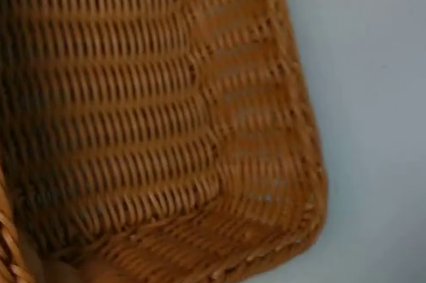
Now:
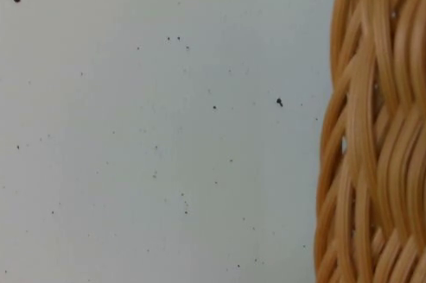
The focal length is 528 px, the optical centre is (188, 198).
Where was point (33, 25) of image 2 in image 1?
out of view
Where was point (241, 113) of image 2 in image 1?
out of view
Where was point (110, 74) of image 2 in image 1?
out of view
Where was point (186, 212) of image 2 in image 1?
out of view
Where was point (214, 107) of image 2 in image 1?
out of view
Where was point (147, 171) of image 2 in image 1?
out of view
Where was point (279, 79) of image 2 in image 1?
out of view
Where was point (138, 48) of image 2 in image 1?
out of view
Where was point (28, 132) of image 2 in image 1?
out of view
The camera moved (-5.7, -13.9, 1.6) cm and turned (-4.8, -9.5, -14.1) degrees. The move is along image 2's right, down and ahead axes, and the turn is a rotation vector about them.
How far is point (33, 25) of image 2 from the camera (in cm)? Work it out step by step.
Match in image 1: out of view, so can't triangulate
Depth by eye ≈ 19.1 cm
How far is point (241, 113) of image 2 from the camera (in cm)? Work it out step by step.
Match in image 1: out of view, so can't triangulate
Depth by eye ≈ 22.9 cm
